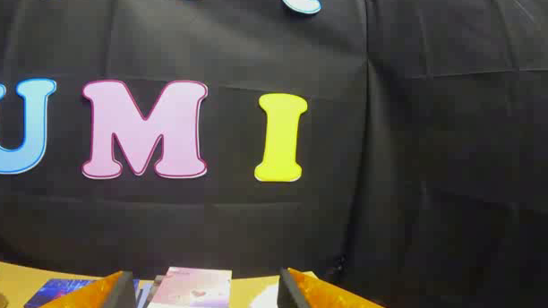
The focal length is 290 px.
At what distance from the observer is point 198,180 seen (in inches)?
32.91

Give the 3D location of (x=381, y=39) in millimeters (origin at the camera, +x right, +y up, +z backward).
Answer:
(410, 465, -951)

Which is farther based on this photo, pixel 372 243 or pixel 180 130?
pixel 372 243

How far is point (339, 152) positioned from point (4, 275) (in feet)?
3.91

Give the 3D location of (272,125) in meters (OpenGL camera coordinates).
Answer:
(-0.002, 0.099, -0.900)

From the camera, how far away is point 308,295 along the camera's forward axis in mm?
118

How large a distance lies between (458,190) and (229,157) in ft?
2.28

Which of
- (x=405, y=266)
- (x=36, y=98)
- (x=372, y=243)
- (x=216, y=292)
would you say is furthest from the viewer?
(x=372, y=243)

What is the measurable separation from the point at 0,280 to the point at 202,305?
25.11 inches

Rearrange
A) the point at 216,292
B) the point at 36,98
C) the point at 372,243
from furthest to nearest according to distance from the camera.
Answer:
the point at 372,243 → the point at 36,98 → the point at 216,292

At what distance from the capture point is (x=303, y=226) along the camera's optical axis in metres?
0.97

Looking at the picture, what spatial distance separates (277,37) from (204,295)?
0.86 meters

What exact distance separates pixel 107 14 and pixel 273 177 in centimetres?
78.2

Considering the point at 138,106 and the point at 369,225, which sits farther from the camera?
the point at 369,225

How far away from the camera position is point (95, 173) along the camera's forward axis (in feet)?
2.39

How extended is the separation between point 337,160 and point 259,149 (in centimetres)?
28.3

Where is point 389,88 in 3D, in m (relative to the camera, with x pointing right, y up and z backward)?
(0.411, 0.255, -0.945)

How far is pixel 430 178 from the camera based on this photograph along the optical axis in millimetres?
812

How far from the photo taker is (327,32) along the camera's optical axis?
942 millimetres

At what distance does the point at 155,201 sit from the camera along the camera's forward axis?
797 millimetres

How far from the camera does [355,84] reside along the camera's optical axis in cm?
99.2

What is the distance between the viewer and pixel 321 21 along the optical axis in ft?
3.06
